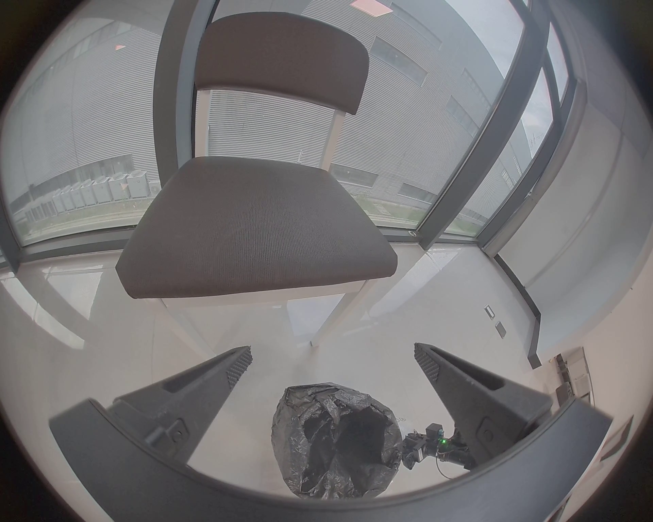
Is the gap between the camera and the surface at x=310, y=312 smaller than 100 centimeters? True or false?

True.

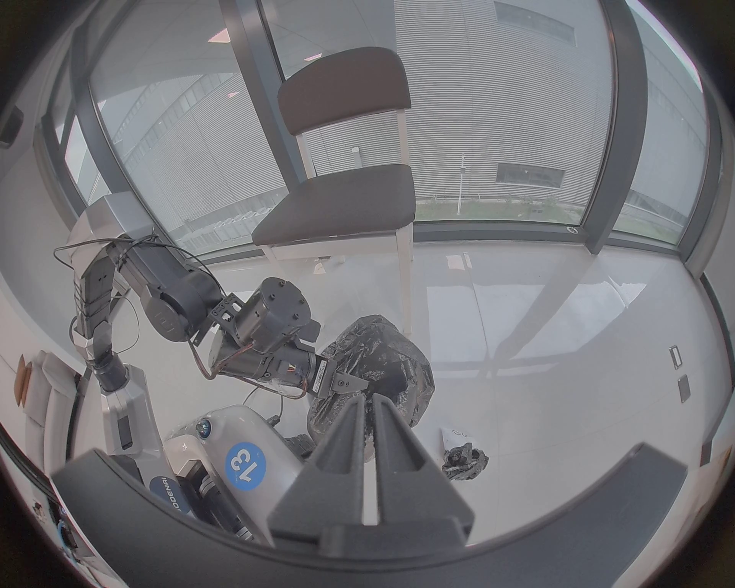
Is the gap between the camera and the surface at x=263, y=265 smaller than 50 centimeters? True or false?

False.

